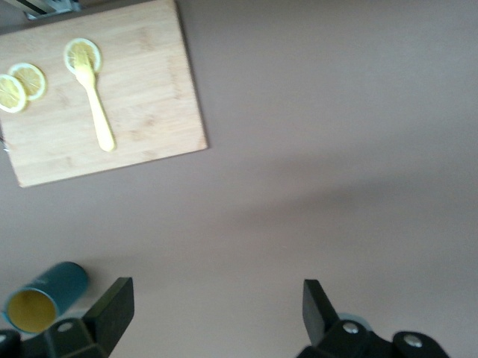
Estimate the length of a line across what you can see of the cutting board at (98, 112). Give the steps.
Real size ≈ 24.4 cm
Edge pixels: (78, 16), (111, 168)
Size in pixels = √((111 − 78)² + (168 − 16)²) = 156 px
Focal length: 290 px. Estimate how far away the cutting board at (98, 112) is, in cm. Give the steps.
Depth = focal length × real size ÷ size in pixels = 290 × 24.4 ÷ 156 = 45.4 cm
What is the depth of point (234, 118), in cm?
48.7
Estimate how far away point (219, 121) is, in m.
0.49
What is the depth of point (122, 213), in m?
0.52
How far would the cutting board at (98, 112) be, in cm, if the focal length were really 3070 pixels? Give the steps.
Depth = focal length × real size ÷ size in pixels = 3070 × 24.4 ÷ 156 = 480.2 cm
